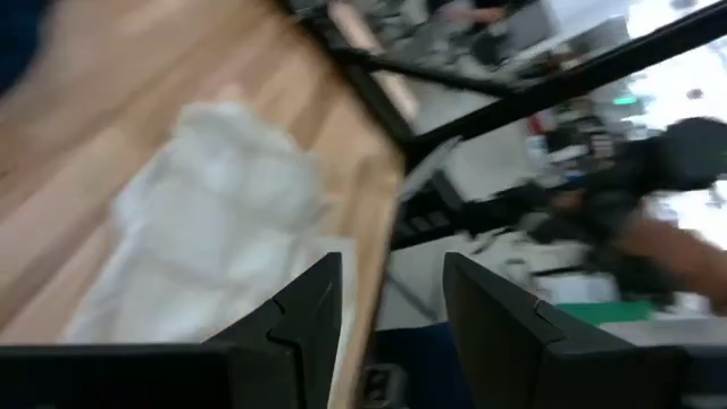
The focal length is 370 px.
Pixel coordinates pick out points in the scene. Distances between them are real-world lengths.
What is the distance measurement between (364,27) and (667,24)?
0.40m

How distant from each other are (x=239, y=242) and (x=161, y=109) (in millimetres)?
145

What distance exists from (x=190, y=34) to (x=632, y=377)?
466 mm

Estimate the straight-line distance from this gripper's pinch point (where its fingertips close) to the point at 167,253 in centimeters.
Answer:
23.5

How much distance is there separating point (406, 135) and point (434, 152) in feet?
0.22

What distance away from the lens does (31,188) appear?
25.2 centimetres

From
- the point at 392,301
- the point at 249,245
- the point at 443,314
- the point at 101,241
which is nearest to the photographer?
the point at 101,241

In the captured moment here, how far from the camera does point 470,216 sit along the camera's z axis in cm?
83.5

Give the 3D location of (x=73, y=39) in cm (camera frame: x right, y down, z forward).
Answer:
(-24.2, -14.0, 30.1)

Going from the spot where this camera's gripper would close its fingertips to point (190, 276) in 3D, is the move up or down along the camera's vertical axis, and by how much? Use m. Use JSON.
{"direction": "down", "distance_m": 0.036}

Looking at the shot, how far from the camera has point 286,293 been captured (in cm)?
7.7

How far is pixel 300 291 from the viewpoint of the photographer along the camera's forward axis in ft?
0.26

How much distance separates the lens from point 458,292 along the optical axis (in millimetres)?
92

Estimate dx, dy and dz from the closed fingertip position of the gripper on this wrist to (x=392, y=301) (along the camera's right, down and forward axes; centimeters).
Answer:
(13.8, 50.1, 193.5)

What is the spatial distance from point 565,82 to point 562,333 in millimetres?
576

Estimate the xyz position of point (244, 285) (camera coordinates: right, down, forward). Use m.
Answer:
(-0.112, 0.072, 0.339)

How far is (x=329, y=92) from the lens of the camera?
57.8 cm

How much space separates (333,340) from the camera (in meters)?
0.09

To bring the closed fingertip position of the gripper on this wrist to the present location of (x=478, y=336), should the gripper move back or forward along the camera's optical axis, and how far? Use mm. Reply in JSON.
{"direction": "back", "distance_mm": 28}

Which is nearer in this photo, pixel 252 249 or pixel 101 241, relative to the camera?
pixel 101 241

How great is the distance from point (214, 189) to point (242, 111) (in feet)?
0.31

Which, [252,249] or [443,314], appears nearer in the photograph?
[252,249]

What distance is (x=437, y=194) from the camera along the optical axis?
30.22 inches

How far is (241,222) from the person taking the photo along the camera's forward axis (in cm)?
35.4

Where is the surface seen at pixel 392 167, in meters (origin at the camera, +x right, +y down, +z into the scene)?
(0.048, -0.073, 0.669)

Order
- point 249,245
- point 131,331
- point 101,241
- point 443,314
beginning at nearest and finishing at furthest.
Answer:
point 131,331 < point 101,241 < point 249,245 < point 443,314
